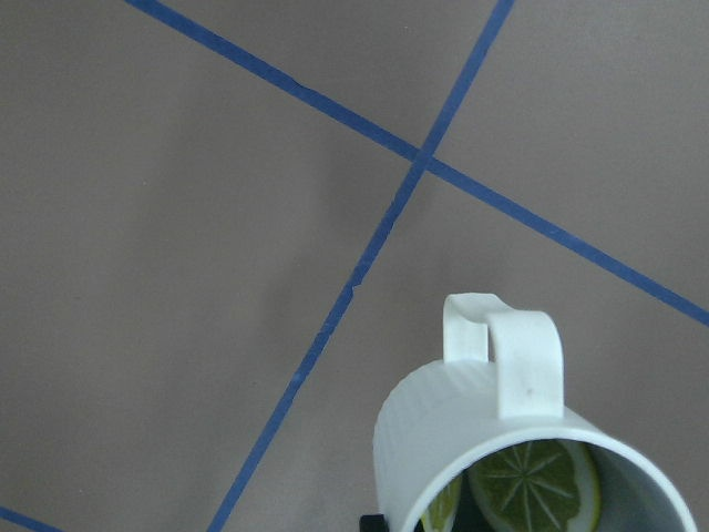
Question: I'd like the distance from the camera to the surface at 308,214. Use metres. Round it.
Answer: 0.36 metres

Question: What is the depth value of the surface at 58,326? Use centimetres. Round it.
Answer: 37 centimetres

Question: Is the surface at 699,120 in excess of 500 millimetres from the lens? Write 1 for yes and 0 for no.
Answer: 0

